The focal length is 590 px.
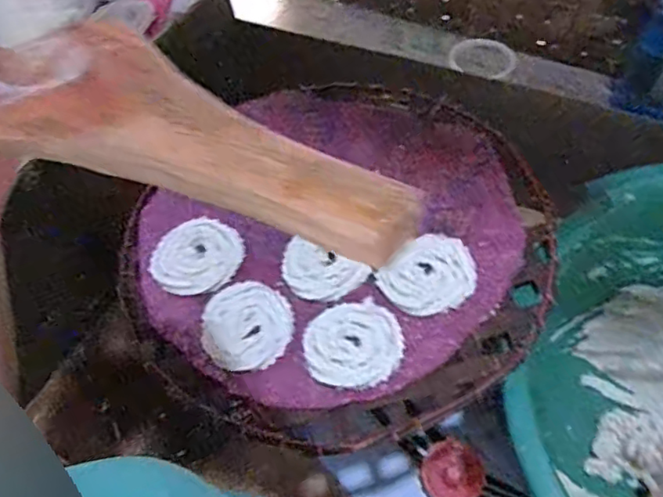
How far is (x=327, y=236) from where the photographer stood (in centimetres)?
15.2

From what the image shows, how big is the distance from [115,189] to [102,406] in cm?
21.3

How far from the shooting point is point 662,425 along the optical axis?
0.610m

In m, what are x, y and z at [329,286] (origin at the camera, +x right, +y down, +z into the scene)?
(-0.002, 0.033, 0.505)

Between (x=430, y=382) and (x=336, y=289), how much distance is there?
11.1cm

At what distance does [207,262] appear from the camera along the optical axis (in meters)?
0.527

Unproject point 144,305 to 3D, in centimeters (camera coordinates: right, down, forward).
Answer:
(-16.0, 4.9, 50.9)

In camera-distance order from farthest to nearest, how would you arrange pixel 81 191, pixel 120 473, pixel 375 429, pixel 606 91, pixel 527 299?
pixel 606 91, pixel 81 191, pixel 527 299, pixel 375 429, pixel 120 473

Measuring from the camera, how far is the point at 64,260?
0.526m

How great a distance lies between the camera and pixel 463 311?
48.1 centimetres

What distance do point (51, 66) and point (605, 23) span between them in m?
0.729

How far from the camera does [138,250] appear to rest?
0.548 meters

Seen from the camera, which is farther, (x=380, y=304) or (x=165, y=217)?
(x=165, y=217)

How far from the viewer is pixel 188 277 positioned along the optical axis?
52.2 cm

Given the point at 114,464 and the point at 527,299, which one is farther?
the point at 527,299

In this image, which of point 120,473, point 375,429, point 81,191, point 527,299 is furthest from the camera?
point 81,191

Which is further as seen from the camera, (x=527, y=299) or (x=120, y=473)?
(x=527, y=299)

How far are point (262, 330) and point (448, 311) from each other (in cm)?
15.2

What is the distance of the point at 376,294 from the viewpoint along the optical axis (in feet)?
1.621

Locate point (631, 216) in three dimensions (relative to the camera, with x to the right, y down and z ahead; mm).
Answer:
(307, -33, 602)

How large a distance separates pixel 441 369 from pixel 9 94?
13.80 inches

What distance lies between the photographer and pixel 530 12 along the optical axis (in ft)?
2.591

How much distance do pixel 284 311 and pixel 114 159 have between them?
0.324 metres
